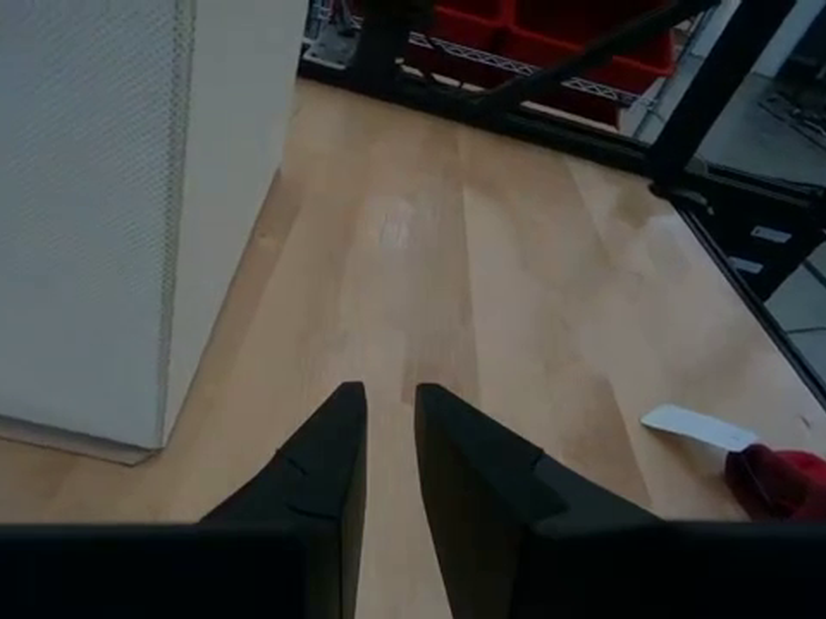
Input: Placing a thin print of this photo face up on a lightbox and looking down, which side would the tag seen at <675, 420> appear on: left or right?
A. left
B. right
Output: B.
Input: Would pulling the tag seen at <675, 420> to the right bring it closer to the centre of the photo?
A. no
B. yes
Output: A.
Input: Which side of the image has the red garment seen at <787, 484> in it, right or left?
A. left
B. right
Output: B.
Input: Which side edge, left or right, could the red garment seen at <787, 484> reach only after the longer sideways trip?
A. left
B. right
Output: A.
